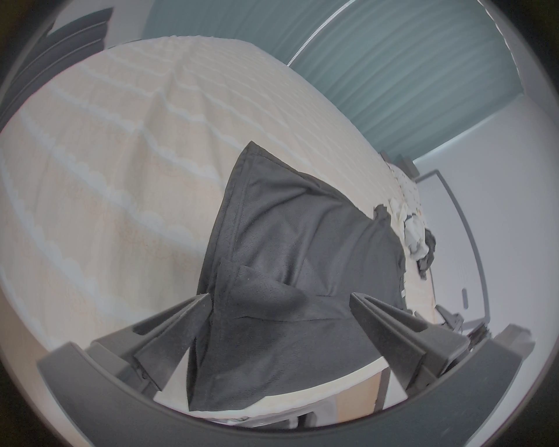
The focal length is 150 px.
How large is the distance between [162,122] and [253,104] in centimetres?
20.5

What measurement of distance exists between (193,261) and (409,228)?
80.7 cm

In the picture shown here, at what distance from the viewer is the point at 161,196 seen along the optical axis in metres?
0.122

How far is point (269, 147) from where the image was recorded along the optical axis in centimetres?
24.1

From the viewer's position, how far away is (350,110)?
115.2 centimetres

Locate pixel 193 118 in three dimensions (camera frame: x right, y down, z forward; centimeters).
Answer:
(-12.2, -15.1, 17.1)

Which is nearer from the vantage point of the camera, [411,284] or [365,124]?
[411,284]

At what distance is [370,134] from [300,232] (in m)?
1.754

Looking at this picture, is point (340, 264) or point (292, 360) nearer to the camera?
point (292, 360)

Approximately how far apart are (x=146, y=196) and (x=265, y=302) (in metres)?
0.149

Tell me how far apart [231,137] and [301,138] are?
18.7 cm

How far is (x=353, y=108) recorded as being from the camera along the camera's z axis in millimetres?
1134

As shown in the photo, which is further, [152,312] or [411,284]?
[411,284]

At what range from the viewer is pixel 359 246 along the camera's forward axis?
285 mm

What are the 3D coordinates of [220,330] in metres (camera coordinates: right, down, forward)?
(-0.045, 0.084, 0.099)

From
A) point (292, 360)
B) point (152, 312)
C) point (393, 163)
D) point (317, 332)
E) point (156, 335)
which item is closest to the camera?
point (156, 335)

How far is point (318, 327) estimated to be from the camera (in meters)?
0.150

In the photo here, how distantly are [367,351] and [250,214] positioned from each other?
11.41 inches

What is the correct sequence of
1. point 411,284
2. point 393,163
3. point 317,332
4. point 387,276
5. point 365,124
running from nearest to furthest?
point 317,332 < point 387,276 < point 411,284 < point 365,124 < point 393,163

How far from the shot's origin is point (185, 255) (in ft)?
0.395

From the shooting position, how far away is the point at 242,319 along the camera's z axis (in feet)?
0.365

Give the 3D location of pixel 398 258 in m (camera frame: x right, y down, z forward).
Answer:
(0.410, 0.120, 0.427)

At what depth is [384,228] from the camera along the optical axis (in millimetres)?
412
